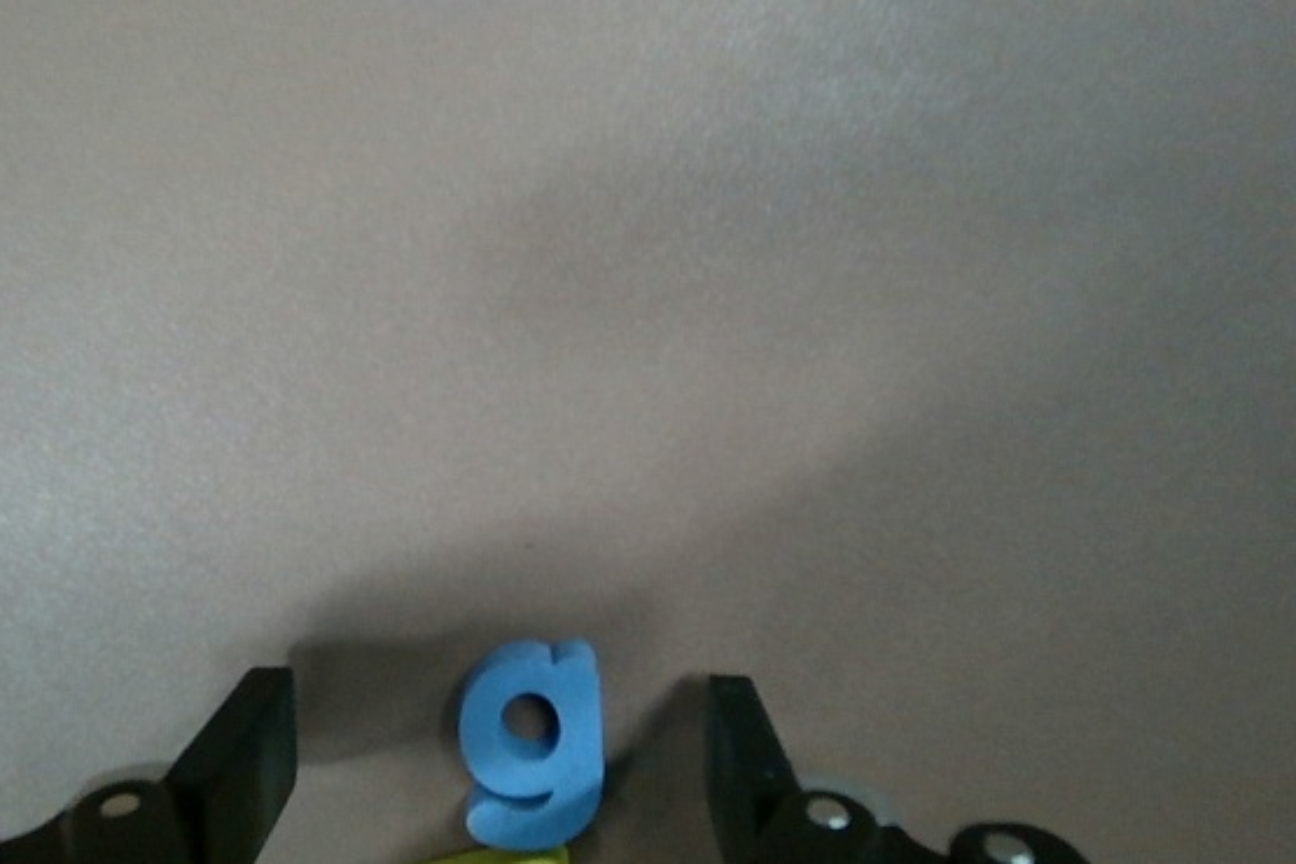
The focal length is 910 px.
Q1. Tell me the width of the blue rounded letter in the real world.
A1. 0.023 m.

Q2. Checking: how far is the blue rounded letter from my camera right now?
A2. 0.155 m.

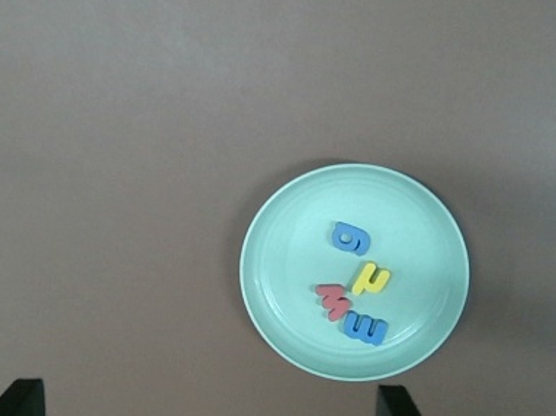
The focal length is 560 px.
Q3. Tell me the width of the green plate in the real world.
A3. 0.201 m.

Q4. Checking: how far is the green plate from my camera right now?
A4. 0.517 m.

